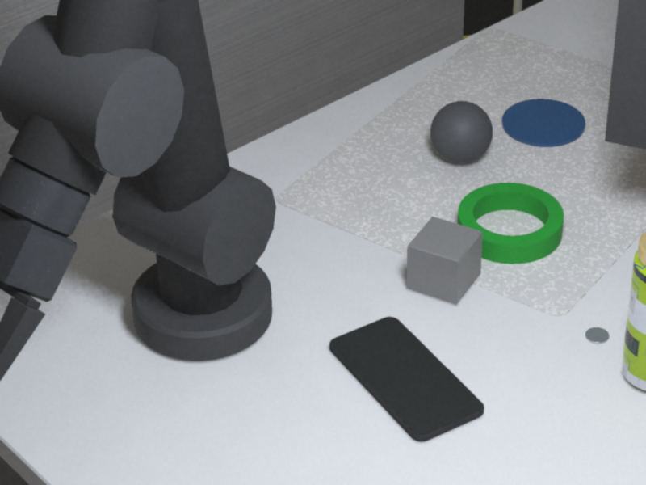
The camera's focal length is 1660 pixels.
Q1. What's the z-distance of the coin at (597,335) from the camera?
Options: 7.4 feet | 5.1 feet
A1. 5.1 feet

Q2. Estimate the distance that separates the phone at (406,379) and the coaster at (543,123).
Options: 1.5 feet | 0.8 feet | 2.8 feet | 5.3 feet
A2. 1.5 feet

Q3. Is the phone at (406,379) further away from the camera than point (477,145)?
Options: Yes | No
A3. No

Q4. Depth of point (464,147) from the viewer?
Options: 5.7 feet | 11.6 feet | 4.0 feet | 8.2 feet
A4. 5.7 feet

